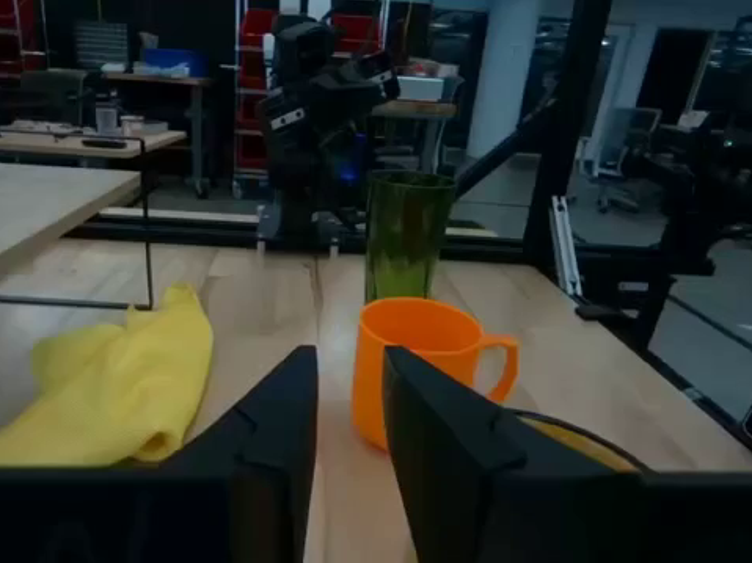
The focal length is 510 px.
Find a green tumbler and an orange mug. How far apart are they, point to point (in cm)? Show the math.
Green tumbler: at (412, 196), depth ≈ 48.2 cm
Orange mug: at (412, 322), depth ≈ 39.4 cm
Difference across the image ≈ 11.4 cm
Depth difference = 48.2 - 39.4 = 8.8 cm
Straight-line distance = √(difference across the image² + depth difference²) = √(11.4² + 8.8²) = 14.4 cm
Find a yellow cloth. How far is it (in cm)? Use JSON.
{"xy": [123, 375], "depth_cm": 37.1}
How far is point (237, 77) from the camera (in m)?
3.73
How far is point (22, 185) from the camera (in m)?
0.42
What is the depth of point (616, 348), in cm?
53.8
